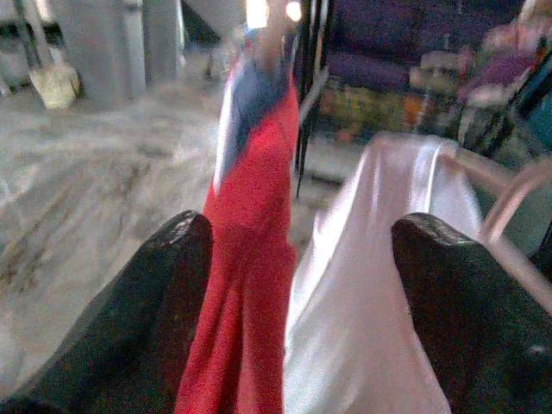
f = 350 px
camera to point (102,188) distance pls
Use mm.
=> about 1217mm
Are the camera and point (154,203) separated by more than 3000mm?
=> no
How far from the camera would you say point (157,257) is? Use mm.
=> about 71mm
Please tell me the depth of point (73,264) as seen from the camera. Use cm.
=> about 96.0cm
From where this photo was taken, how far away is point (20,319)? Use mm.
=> about 836mm
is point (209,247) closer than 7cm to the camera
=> no
